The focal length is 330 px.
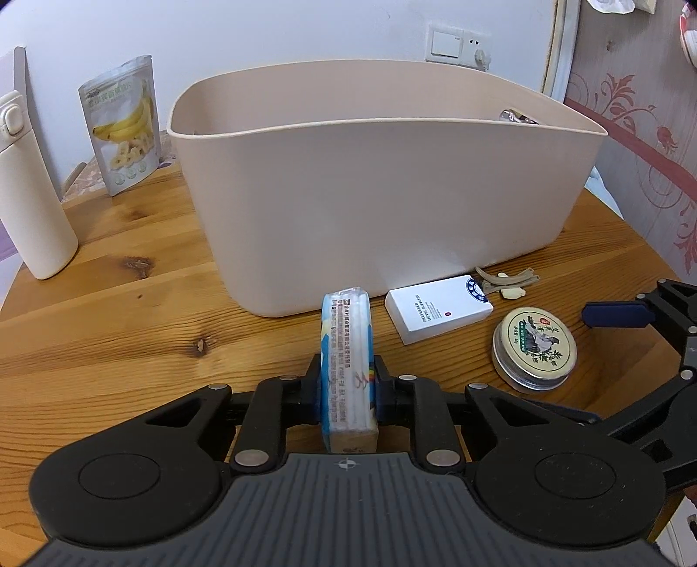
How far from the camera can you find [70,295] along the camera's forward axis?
20.4cm

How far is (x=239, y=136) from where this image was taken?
9.9cm

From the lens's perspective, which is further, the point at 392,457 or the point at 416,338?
the point at 416,338

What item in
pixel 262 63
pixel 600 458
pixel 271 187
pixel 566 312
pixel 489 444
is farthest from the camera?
pixel 262 63

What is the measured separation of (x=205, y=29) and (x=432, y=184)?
540mm

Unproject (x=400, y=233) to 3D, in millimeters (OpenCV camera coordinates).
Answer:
(27, -26, 159)

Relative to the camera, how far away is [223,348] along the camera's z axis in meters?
0.180

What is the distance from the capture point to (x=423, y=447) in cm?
6.4

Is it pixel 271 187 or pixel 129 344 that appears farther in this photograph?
pixel 129 344

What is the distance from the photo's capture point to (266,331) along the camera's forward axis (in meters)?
0.189

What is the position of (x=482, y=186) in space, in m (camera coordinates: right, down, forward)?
(0.069, -0.050, 0.149)

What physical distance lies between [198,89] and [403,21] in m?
0.504

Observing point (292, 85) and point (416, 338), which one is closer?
point (416, 338)

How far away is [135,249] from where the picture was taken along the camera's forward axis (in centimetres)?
24.5

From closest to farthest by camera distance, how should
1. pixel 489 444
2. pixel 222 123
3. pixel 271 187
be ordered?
pixel 489 444
pixel 271 187
pixel 222 123

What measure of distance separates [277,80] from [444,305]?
241 mm

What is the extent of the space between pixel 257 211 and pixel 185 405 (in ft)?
0.260

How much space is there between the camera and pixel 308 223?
13.7 centimetres

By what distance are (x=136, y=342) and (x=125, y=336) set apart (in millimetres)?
12

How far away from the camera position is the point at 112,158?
0.291 m

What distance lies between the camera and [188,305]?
0.202 m

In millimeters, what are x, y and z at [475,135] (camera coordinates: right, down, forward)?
(56, -65, 123)

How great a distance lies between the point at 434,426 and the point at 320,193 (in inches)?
3.75
